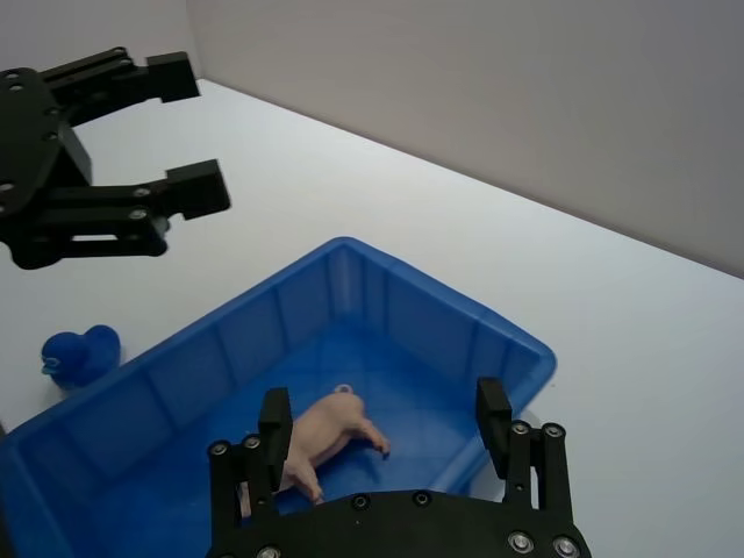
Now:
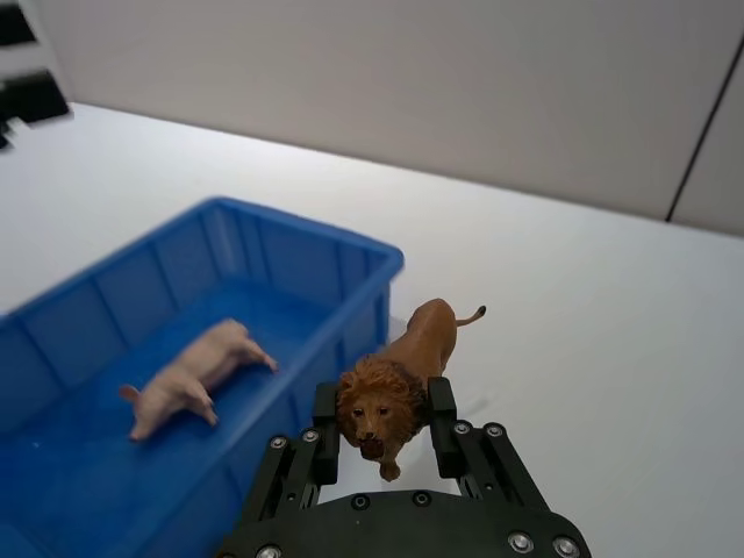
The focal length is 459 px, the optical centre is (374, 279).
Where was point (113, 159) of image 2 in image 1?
[234, 150]
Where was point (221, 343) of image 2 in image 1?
[336, 420]
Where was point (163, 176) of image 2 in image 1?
[281, 176]
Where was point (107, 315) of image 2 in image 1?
[223, 360]
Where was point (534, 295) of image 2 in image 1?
[691, 404]
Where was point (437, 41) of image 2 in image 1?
[611, 67]
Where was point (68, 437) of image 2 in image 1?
[174, 488]
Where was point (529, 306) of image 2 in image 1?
[684, 418]
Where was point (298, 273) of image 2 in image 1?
[421, 336]
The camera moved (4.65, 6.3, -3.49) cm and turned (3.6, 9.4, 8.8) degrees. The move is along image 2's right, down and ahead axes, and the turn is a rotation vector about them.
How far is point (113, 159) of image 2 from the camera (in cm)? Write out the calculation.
Match in image 1: (234, 150)
Lens distortion: small
Without the rotation = (234, 150) rotated by (-3.6, -9.4, -8.8) degrees = (132, 203)
Shift in y = 203 - 159 = 44 px
Pixels from centre = 203 - 279 = -76 px
Depth = (focal length * move down - pixels from centre * move ahead) / shift = (459 * 6.3 - (-76) * (-3.49)) / 44 = (2891.7 - 265.24) / 44 = 2626.46 / 44 = 59.7 cm
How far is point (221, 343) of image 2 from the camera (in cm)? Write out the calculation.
Match in image 1: (336, 420)
Lens distortion: small
Without the rotation = (336, 420) rotated by (-3.6, -9.4, -8.8) degrees = (283, 466)
Shift in y = 466 - 343 = 123 px
Pixels from centre = 466 - 279 = 187 px
Depth = (focal length * move down - pixels from centre * move ahead) / shift = (459 * 6.3 - 187 * (-3.49)) / 123 = (2891.7 - (-652.63)) / 123 = 3544.33 / 123 = 28.8 cm
